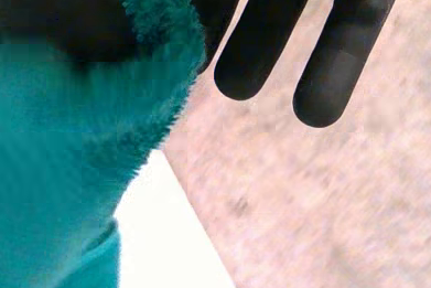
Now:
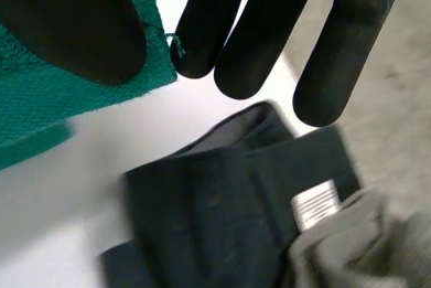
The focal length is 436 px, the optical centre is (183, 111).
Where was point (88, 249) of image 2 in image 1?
out of view
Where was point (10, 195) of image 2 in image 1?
out of view
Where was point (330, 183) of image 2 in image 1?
out of view
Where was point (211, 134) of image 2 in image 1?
out of view
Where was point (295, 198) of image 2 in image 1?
out of view
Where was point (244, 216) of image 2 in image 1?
out of view
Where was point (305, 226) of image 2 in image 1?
out of view
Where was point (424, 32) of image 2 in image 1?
out of view
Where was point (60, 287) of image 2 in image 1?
out of view
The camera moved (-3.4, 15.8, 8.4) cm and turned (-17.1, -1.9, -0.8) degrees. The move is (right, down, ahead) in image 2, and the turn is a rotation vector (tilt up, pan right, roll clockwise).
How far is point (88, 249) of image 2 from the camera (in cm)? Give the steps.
In image 1: out of view, so can't triangulate
Depth: about 20.4 cm
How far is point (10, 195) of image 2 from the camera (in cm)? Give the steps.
In image 1: out of view, so can't triangulate
Depth: about 18.4 cm
